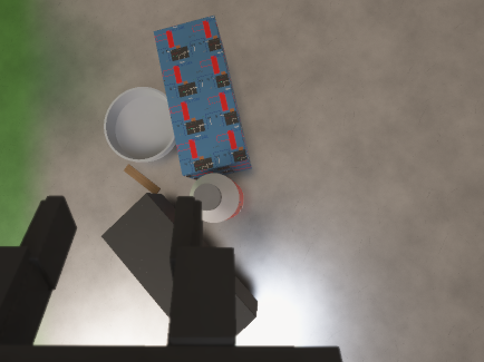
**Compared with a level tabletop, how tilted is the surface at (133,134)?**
0 deg.

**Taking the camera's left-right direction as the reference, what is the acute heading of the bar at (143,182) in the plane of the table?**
36 deg.

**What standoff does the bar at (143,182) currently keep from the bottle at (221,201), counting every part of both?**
2.8 inches.

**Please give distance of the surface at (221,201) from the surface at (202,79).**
6.5 inches.

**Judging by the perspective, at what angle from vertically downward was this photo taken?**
5 deg.

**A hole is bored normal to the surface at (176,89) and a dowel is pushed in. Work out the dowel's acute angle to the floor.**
90 deg.

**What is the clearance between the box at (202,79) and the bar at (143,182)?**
2.4 inches.

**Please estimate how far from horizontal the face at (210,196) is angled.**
0 deg.

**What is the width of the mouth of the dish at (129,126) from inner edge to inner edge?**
4.4 inches.

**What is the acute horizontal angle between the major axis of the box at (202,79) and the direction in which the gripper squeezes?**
77 deg.

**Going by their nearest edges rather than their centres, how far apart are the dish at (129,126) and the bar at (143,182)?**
0.4 inches.

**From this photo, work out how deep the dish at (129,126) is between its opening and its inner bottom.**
1.1 inches.

